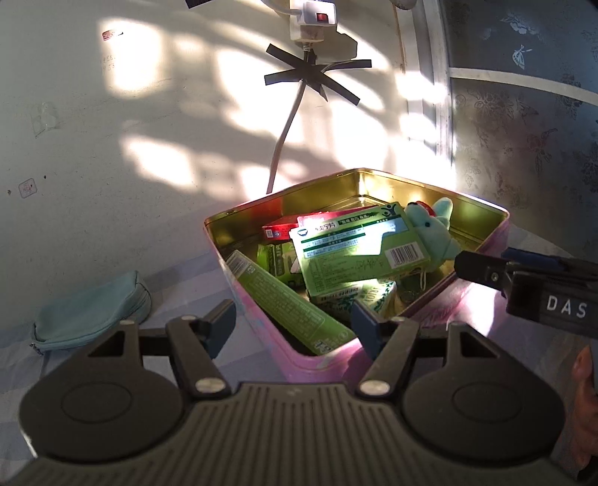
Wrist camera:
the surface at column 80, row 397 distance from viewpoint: 0.045 m.
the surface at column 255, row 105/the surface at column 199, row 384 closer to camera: The surface at column 199, row 384.
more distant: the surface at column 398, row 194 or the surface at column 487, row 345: The surface at column 398, row 194.
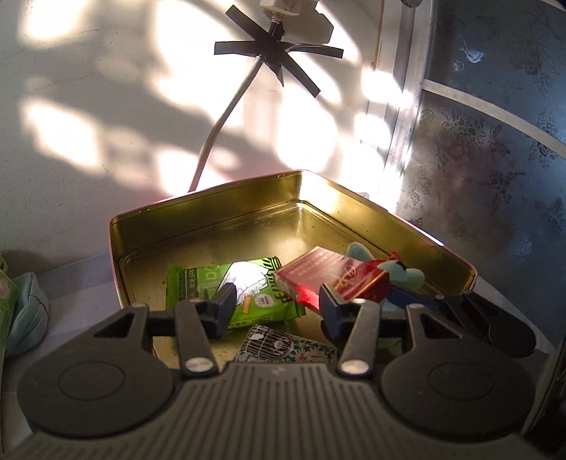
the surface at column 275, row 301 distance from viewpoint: 0.237 m.
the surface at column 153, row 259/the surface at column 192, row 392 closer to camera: The surface at column 192, row 392.
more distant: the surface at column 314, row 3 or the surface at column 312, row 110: The surface at column 312, row 110.
